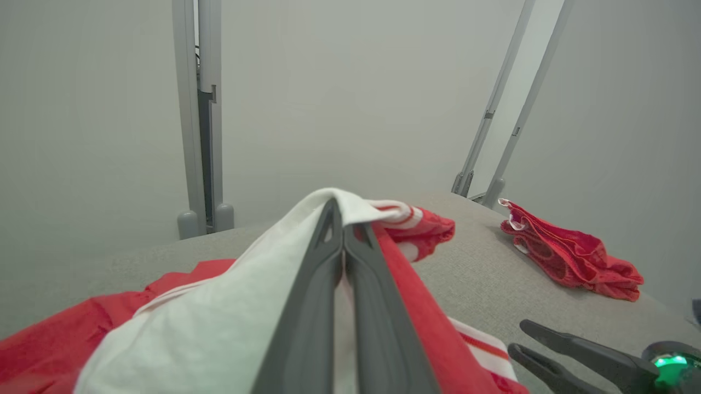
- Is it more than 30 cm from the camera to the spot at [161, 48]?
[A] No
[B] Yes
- [B] Yes
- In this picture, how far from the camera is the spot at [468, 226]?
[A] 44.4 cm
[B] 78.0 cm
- [A] 44.4 cm
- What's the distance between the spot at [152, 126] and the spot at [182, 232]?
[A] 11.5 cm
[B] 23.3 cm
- [B] 23.3 cm
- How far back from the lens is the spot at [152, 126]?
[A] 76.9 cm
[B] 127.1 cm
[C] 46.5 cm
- [C] 46.5 cm
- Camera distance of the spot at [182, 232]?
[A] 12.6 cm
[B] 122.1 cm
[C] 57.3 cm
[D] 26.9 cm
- [C] 57.3 cm
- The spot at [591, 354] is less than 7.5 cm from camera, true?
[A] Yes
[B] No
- [B] No
